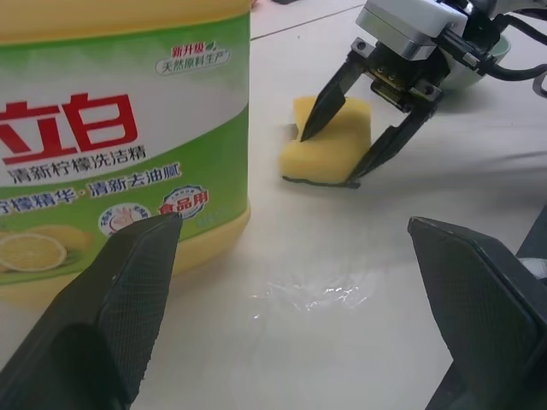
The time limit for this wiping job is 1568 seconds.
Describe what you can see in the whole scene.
A large bottle with a green and white label showing lemons and Chinese writing stands on a white surface at the left. Towards the upper right, another robot gripper with dark fingers is at a yellow sponge, with part of a pale green rounded object behind it. Two dark gripper fingers reach in from the bottom corners, and there is a shiny wet-looking patch on the surface between them.
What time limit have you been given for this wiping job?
1568 seconds
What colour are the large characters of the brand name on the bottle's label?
Red
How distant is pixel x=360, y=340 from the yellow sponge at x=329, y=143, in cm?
15.9
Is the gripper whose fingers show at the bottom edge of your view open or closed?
It is open, with a wide gap between its two fingers.
